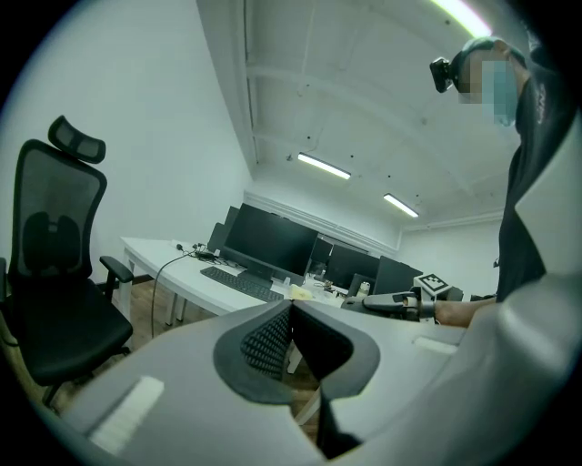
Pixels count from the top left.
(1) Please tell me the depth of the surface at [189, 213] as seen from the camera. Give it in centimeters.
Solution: 173.8 cm
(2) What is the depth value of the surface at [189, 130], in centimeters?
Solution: 119.1 cm
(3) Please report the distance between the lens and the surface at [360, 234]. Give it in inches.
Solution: 152.6 in
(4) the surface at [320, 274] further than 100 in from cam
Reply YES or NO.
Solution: NO
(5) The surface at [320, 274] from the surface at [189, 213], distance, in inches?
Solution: 77.5 in
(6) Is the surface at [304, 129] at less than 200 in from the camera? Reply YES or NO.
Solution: YES
